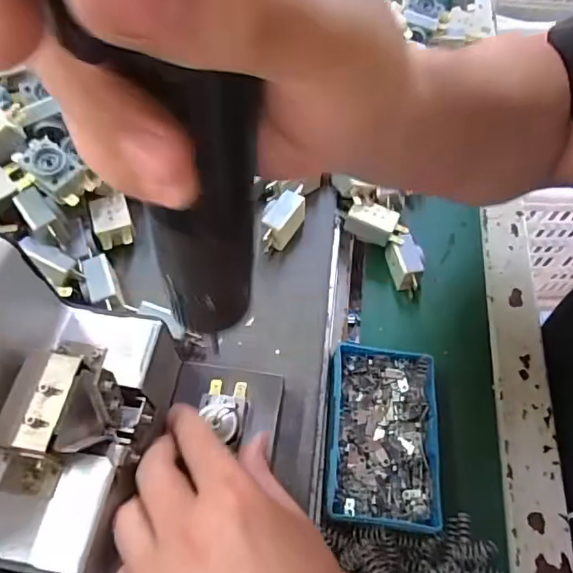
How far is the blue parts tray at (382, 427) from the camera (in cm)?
34.1
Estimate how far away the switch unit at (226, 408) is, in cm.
29.9
